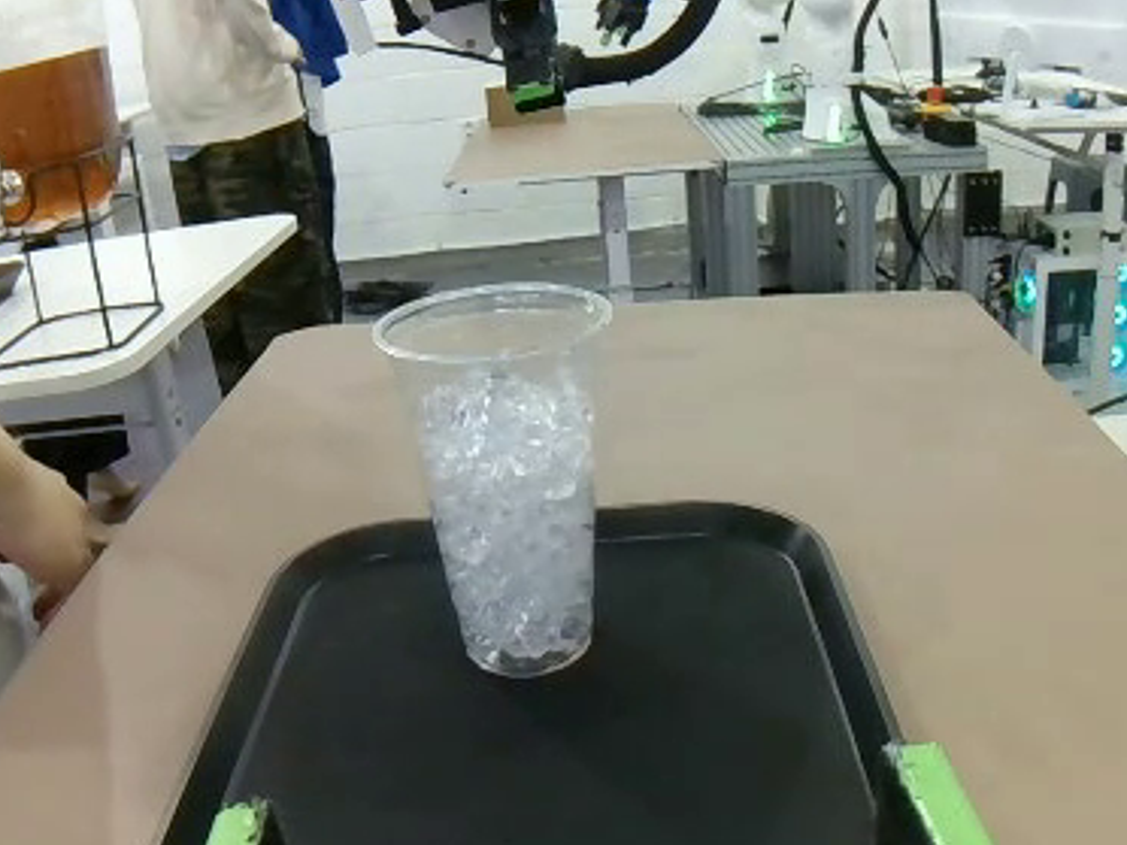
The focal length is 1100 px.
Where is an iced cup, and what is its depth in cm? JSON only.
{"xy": [486, 374], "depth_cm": 38.8}
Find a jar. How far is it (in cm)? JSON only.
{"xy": [22, 25], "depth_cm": 79.8}
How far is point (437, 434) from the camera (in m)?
0.409
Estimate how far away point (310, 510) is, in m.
0.617
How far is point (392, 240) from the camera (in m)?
4.170
